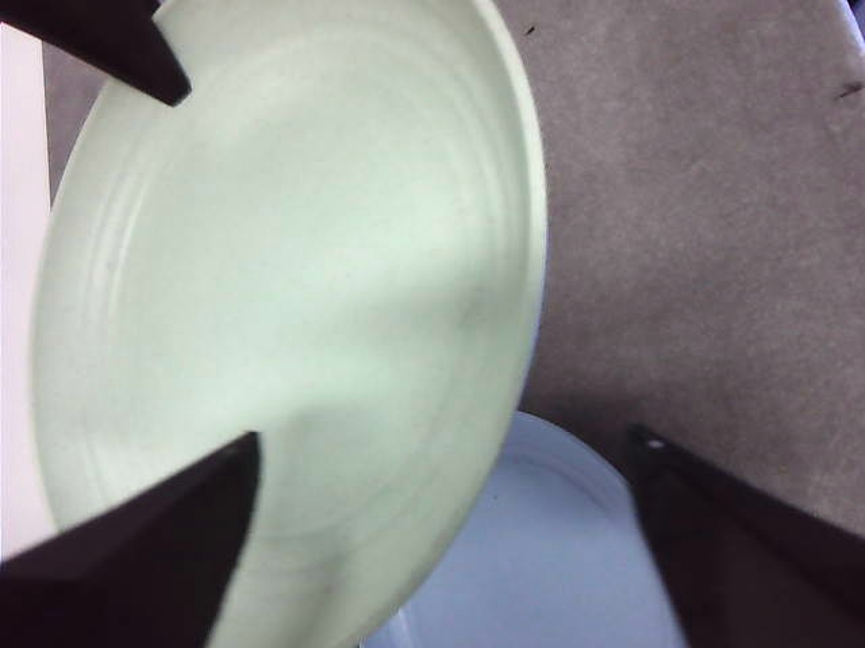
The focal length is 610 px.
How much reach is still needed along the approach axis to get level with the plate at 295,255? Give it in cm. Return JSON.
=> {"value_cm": 5.7}
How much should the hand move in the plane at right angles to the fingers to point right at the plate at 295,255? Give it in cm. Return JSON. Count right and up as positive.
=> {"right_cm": -4.2, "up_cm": 2.9}
